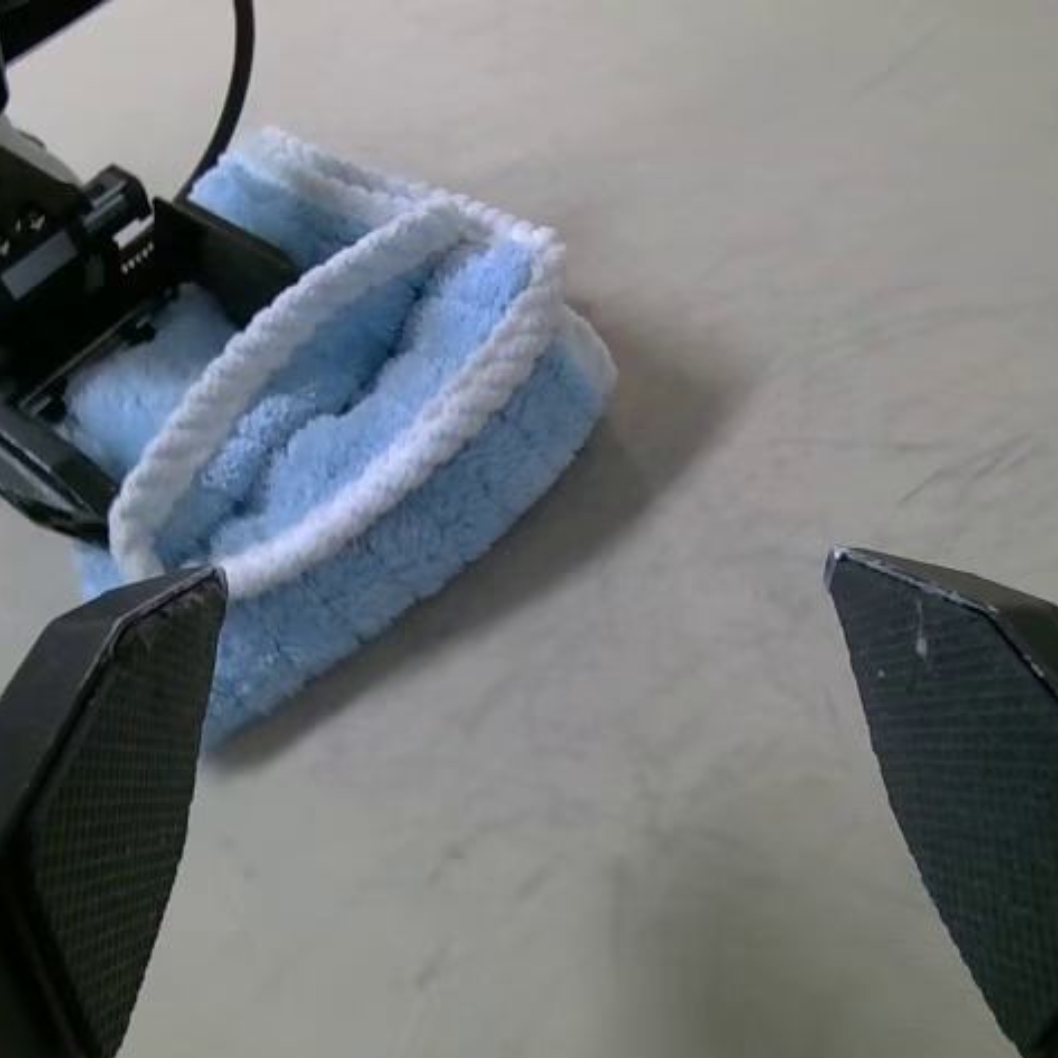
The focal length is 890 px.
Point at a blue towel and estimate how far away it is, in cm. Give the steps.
Position in the image: (341, 448)
Edge pixels: (83, 580), (515, 221)
Size in pixels = sqrt((515 - 83)^2 + (580 - 221)^2) = 562 px
Physical size: about 11.9 cm
Distance from the camera = focal length * physical size / size in pixels = 890 * 11.9 / 562 = 18.8 cm
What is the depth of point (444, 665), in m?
0.157
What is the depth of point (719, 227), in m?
0.208
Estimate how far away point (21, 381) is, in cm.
20.9
